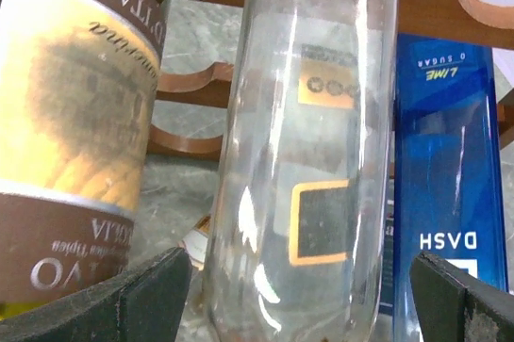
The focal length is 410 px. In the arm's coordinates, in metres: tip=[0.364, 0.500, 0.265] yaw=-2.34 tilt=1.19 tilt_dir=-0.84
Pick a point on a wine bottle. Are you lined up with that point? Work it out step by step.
Wine bottle: at (34, 56)
Going straight down, the gripper lands at: (300, 258)
Offset right in the picture ~ -0.075 m
Offset up in the picture ~ 0.042 m
Picture right, in the arm's axes = (cos(yaw), sin(yaw)) = (cos(-2.34), sin(-2.34)) = (-0.696, -0.718)
Picture up, in the arm's axes = (-sin(yaw), cos(yaw)) = (0.718, -0.696)
Move = offset right * picture right + offset up * picture up = -0.075 * (-0.696, -0.718) + 0.042 * (0.718, -0.696) = (0.082, 0.025) m
New position = tip + move = (0.364, 0.500) + (0.082, 0.025) = (0.446, 0.525) m
Length of the move = sqrt(0.082**2 + 0.025**2) = 0.086 m
Lined up (within 0.02 m)? 0.086 >= 0.02, so no
